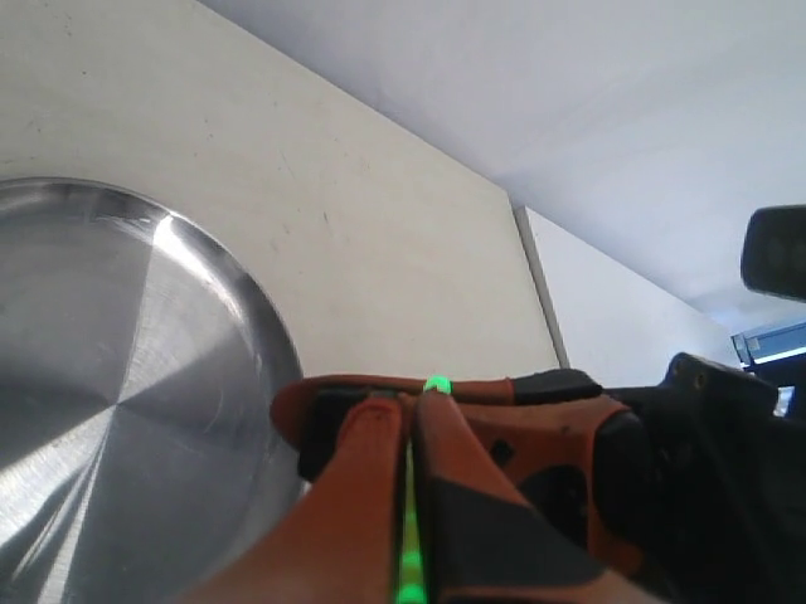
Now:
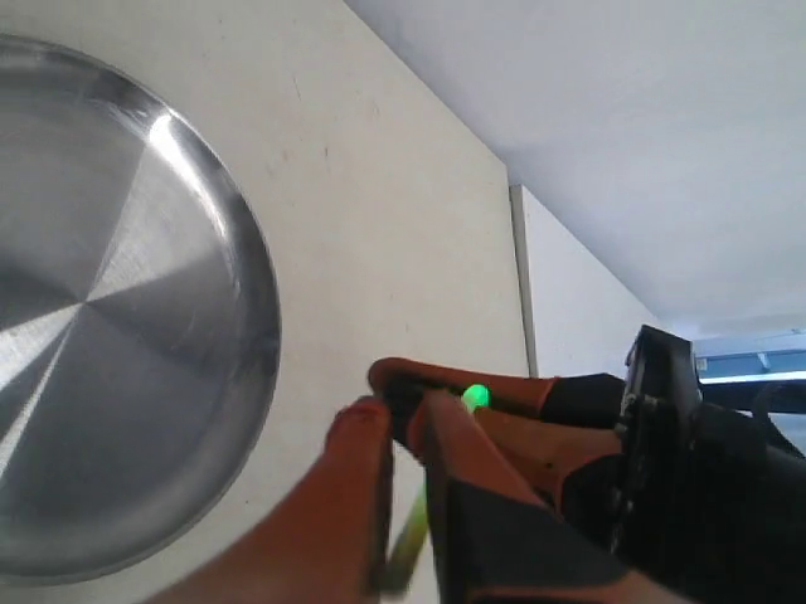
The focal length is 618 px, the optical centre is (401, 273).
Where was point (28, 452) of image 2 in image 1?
[86, 553]
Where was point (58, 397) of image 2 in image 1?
[106, 496]
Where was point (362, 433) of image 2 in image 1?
on the gripper
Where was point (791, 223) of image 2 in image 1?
out of view
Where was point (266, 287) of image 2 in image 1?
[285, 356]
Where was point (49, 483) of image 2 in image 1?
[110, 580]
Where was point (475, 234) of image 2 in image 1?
[487, 263]
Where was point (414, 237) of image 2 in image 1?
[425, 278]
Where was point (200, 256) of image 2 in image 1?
[219, 339]
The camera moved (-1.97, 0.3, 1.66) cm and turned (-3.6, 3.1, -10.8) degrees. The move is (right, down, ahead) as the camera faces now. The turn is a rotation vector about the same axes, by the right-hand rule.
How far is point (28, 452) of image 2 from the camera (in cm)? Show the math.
Same point in image 1: (86, 553)
Lens distortion: small
Without the rotation = (86, 553) rotated by (3.6, -3.1, 10.8) degrees = (7, 449)
Disparity in x = 7 - 28 = -21 px
Pixels from centre = 7 - 401 = -394 px
Depth = (focal length * move right - pixels from centre * move ahead) / disparity = (618 * (-1.97) - (-394) * 1.66) / (-21) = (-1217.46 - (-654.04)) / (-21) = -563.42 / (-21) = 26.8 cm
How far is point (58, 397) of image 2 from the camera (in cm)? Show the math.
Same point in image 1: (106, 496)
Lens distortion: small
Without the rotation = (106, 496) rotated by (3.6, -3.1, 10.8) degrees = (36, 397)
Disparity in x = 36 - 58 = -22 px
Pixels from centre = 36 - 401 = -365 px
Depth = (focal length * move right - pixels from centre * move ahead) / disparity = (618 * (-1.97) - (-365) * 1.66) / (-22) = (-1217.46 - (-605.9)) / (-22) = -611.56 / (-22) = 27.8 cm
